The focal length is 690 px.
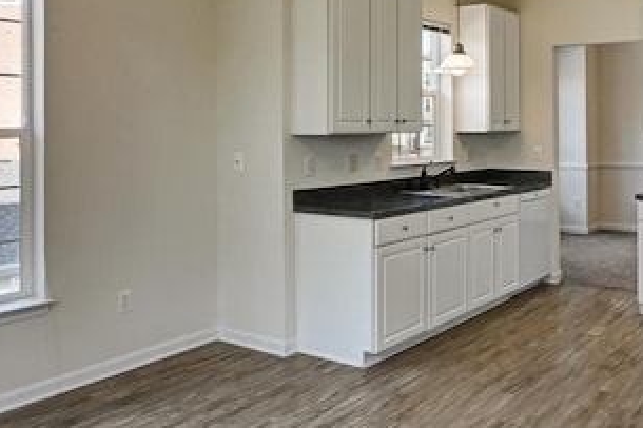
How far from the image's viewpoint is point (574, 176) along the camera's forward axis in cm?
844

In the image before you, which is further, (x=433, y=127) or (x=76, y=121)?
(x=433, y=127)

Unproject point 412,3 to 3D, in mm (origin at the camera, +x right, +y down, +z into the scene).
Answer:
(625, -1456, 4600)

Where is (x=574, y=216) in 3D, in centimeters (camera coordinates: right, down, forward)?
(321, 4, 849)

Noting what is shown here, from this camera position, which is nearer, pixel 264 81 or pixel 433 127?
pixel 264 81

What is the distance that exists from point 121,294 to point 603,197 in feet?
21.5

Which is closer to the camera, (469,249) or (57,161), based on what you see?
(57,161)

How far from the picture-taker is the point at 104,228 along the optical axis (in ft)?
13.5

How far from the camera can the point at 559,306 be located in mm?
5250

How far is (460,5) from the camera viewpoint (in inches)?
222

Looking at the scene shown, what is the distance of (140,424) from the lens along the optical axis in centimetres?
355

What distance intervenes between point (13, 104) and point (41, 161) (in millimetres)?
318

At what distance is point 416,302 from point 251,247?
1.09 m

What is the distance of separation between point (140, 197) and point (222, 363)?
1.09 metres

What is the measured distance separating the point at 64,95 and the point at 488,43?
3274 millimetres

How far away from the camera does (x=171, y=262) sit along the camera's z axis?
447 cm

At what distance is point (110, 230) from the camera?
13.6 ft

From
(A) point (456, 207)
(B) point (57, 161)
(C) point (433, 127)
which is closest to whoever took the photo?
(B) point (57, 161)

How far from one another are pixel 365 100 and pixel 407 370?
1.64 m

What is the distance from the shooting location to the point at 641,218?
4807mm

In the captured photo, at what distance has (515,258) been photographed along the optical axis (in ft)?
17.4

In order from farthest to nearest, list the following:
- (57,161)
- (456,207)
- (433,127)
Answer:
(433,127), (456,207), (57,161)

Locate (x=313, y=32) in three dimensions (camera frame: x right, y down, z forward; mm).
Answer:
(-47, -1093, 4103)
